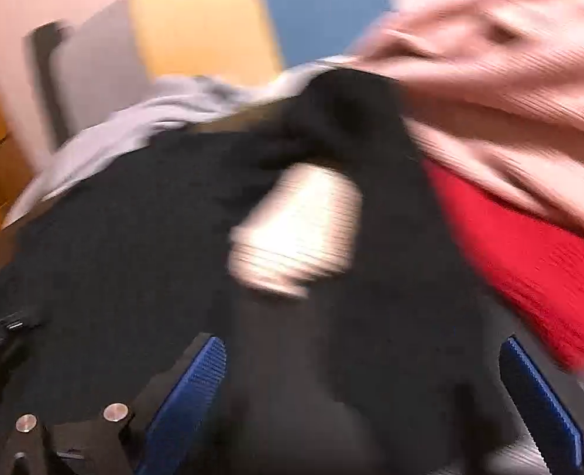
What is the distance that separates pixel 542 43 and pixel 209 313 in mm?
307

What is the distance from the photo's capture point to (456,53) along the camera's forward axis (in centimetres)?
24.8

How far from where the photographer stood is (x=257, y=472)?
0.157m

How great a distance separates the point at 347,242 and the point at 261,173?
0.512 feet

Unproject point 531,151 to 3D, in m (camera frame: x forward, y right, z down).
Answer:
(0.197, 0.158, -0.058)

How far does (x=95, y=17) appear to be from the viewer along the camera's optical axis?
935 millimetres

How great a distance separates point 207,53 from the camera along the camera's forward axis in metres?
1.009

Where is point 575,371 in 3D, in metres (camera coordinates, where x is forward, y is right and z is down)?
(0.126, 0.134, 0.069)

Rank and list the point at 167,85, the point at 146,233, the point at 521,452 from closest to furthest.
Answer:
the point at 521,452 → the point at 146,233 → the point at 167,85

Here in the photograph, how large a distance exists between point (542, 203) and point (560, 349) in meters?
0.097

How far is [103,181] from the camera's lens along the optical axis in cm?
52.2

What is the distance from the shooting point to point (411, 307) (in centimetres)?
19.3

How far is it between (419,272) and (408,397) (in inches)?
3.02

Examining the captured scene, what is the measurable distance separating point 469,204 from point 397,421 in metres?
0.145

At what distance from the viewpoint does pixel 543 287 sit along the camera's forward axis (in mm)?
156

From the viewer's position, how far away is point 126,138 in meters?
0.844

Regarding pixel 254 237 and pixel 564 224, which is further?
pixel 254 237

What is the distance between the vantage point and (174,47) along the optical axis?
99.2 centimetres

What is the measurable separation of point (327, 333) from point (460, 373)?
0.080m

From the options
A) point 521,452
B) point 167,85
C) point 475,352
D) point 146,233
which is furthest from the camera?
point 167,85

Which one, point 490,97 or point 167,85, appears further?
point 167,85

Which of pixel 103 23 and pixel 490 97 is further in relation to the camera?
pixel 103 23

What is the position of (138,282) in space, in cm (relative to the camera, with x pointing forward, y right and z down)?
(30.5, -14.1, 4.1)
